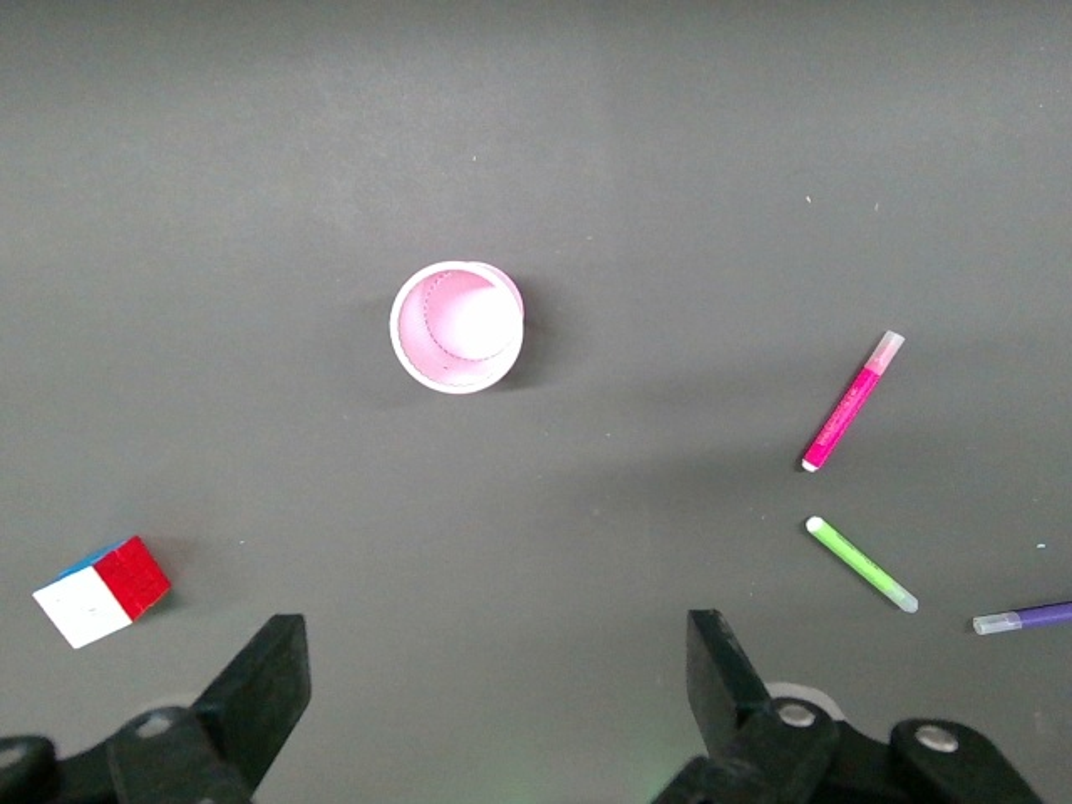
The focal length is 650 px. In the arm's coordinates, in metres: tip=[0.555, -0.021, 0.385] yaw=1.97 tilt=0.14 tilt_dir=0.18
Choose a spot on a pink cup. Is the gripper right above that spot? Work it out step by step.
Pink cup: at (459, 310)
Where the gripper would land: (542, 380)
Offset right in the picture ≈ -0.067 m
Offset up in the picture ≈ 0.060 m
Picture right, in the arm's axes = (cos(yaw), sin(yaw)) = (cos(1.97), sin(1.97)) = (-0.389, 0.921)
Picture up, in the arm's axes = (-sin(yaw), cos(yaw)) = (-0.921, -0.389)
Move = offset right * picture right + offset up * picture up = -0.067 * (-0.389, 0.921) + 0.060 * (-0.921, -0.389) = (-0.029, -0.085) m
Goal = tip + move = (0.555, -0.021) + (-0.029, -0.085) = (0.526, -0.106) m
Length of the move = sqrt((-0.029)^2 + (-0.085)^2) = 0.090 m
Lined up (within 0.02 m)? 0.090 >= 0.02, so no
